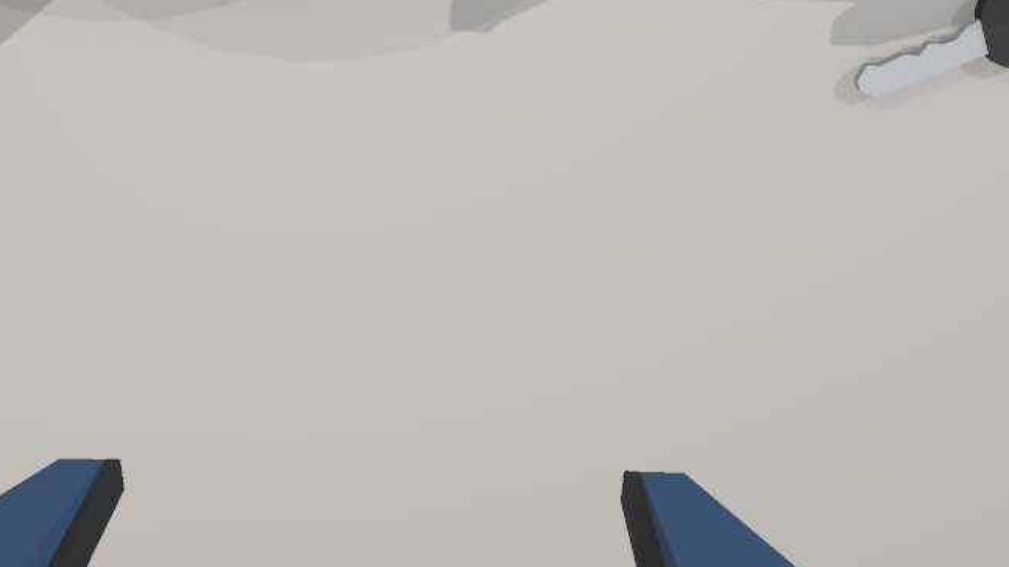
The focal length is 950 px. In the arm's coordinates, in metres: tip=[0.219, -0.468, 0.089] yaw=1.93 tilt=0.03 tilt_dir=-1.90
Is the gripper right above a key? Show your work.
Key: at (994, 31)
Spot straight below the gripper: (414, 215)
Error right in the picture ≈ 0.130 m
Error up in the picture ≈ 0.051 m
Picture right, in the arm's axes = (cos(yaw), sin(yaw)) = (cos(1.93), sin(1.93)) = (-0.352, 0.936)
Picture up, in the arm's axes = (-sin(yaw), cos(yaw)) = (-0.936, -0.352)
Move = error right × picture right + error up × picture up = 0.130 × (-0.352, 0.936) + 0.051 × (-0.936, -0.352) = (-0.093, 0.104) m
Target = tip + move = (0.219, -0.468) + (-0.093, 0.104) = (0.126, -0.364) m
Distance to move = √((-0.093)² + 0.104²) = 0.140 m
Lined up (within 0.02 m)? 0.140 ≥ 0.02, so no
